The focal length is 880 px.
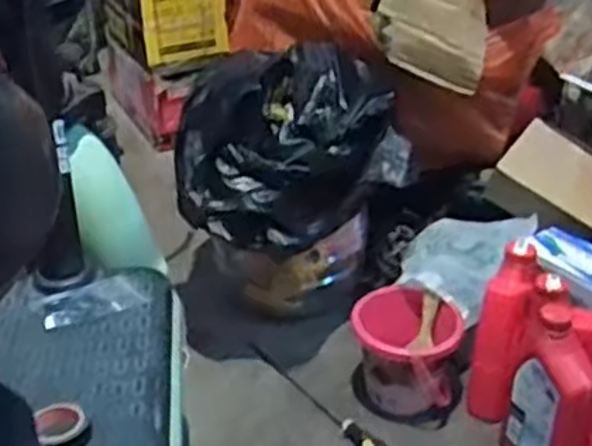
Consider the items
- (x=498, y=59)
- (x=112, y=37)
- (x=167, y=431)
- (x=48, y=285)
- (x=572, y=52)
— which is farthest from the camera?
(x=112, y=37)

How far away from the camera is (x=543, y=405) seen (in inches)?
43.31

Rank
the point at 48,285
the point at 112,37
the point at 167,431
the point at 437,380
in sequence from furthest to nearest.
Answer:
1. the point at 112,37
2. the point at 437,380
3. the point at 48,285
4. the point at 167,431

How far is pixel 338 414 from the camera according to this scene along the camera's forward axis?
126.4 centimetres

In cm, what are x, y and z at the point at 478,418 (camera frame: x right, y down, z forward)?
(25.7, 27.5, 122.7)

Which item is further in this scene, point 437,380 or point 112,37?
point 112,37

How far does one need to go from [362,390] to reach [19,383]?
1.774 feet

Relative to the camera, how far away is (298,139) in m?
1.256

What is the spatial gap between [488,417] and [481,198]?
38.4cm

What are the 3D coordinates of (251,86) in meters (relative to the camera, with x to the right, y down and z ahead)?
(-0.064, -0.196, 1.261)

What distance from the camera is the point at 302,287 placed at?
1.420m

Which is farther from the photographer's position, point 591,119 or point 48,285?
point 591,119

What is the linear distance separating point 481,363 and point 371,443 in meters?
0.190

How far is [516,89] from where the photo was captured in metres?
1.507

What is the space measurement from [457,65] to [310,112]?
0.241 meters

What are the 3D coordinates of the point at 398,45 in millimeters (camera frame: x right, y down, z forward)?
(159, -276, 1356)

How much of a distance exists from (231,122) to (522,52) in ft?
1.680

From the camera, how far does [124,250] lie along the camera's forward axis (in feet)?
3.766

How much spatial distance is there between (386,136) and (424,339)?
0.301 m

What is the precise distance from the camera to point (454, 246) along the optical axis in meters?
1.338

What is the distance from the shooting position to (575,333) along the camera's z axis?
1116 millimetres

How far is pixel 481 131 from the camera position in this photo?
1.393 m

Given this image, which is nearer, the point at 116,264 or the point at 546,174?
the point at 116,264
